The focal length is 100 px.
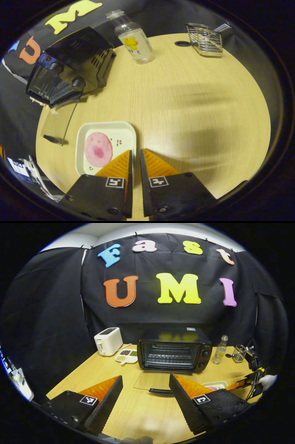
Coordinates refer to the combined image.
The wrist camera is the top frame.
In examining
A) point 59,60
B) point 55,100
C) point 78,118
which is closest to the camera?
point 59,60

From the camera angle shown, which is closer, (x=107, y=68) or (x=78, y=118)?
(x=78, y=118)

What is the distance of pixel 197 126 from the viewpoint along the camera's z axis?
0.139 meters

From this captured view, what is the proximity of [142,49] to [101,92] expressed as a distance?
0.171 m

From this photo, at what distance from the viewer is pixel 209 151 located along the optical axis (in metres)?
0.115

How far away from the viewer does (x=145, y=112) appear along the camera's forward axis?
0.179m

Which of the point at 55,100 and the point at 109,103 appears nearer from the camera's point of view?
the point at 109,103

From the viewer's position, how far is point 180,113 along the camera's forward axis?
0.158 meters

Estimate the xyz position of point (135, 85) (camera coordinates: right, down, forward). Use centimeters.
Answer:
(-2.6, -6.4, 21.6)

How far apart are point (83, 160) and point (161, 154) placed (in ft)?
0.580

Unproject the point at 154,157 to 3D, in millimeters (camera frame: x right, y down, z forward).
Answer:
(11, 67, 111)

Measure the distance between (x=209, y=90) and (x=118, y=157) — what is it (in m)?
0.198

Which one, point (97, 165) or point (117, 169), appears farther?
point (97, 165)

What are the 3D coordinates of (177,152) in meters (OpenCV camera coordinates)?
(0.046, 0.071, 0.131)

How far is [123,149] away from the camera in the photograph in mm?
155

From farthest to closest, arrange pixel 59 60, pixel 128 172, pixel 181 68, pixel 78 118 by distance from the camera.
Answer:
pixel 78 118
pixel 181 68
pixel 59 60
pixel 128 172

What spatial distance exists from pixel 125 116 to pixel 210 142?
0.161m

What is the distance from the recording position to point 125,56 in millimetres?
298

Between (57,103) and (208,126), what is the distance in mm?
490

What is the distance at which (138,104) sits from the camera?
7.49 inches

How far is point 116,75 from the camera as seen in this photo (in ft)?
0.852

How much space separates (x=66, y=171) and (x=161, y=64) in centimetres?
44.7

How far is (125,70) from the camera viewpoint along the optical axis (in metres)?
0.257
